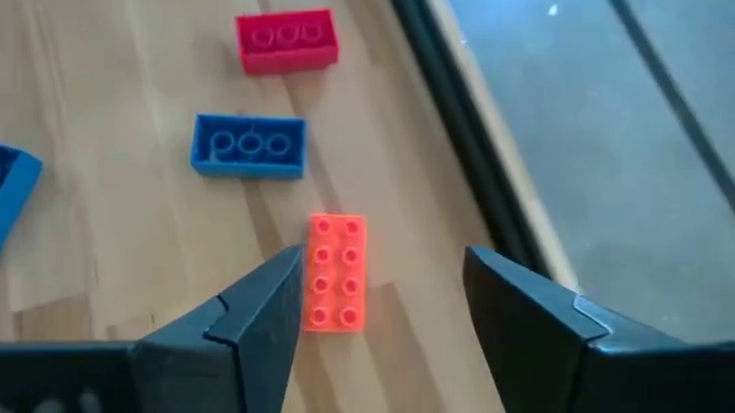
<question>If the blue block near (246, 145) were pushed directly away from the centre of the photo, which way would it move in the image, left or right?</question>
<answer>Left</answer>
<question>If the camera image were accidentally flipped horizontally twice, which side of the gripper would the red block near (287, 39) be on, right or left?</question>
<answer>Left</answer>
